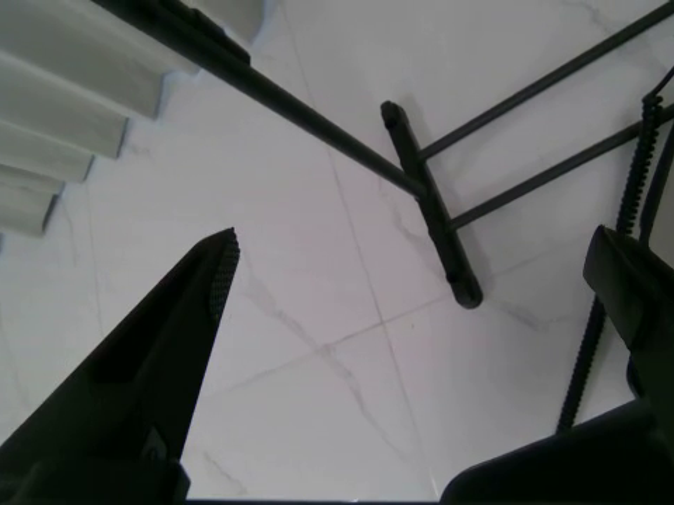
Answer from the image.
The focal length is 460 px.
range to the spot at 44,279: 144.2 cm
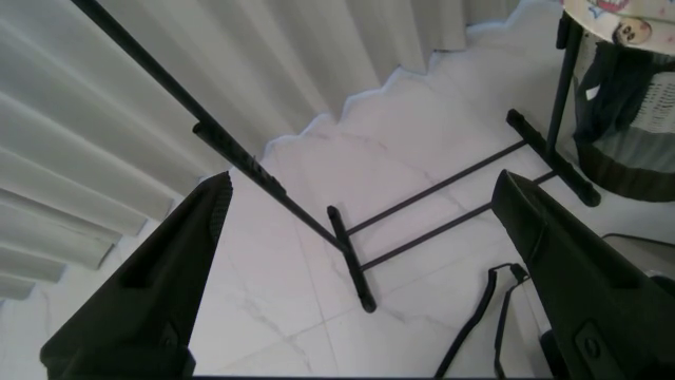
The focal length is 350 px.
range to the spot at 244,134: 145.3 cm
